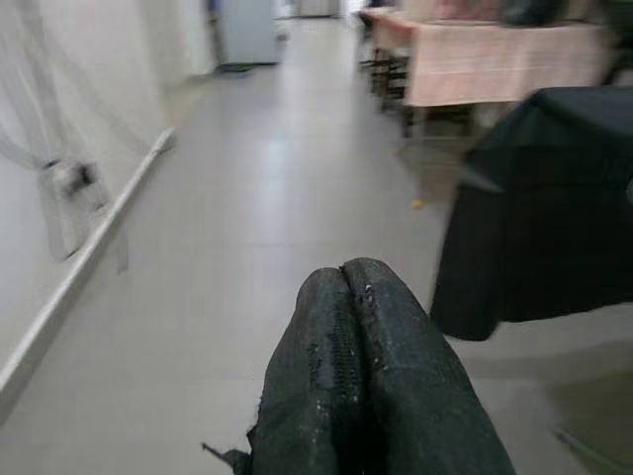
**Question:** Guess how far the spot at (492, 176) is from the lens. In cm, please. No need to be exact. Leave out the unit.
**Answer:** 63

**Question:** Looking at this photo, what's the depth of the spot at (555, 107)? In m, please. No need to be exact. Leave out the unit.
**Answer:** 0.53

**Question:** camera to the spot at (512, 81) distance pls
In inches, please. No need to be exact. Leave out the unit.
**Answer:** 46

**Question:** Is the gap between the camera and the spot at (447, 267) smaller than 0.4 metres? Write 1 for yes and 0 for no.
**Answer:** 0

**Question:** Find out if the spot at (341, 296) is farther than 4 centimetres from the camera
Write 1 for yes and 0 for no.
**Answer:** 1

